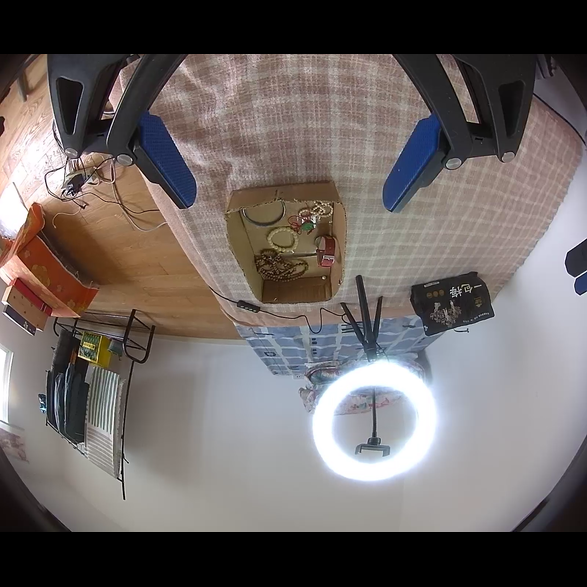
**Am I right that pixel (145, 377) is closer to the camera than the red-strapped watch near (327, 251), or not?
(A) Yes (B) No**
B

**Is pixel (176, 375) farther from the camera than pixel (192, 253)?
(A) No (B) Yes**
B

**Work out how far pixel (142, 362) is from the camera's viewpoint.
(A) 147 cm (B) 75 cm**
A

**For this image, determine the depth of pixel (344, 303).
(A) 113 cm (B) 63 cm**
B

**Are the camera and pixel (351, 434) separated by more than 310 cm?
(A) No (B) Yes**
A

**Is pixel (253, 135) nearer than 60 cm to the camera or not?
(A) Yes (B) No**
A

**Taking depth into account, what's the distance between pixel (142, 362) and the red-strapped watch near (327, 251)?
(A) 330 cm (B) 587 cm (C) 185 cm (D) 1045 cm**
C

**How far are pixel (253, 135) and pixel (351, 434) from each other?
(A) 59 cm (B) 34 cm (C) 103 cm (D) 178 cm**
D

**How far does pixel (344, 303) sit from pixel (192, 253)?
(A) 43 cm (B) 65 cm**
A

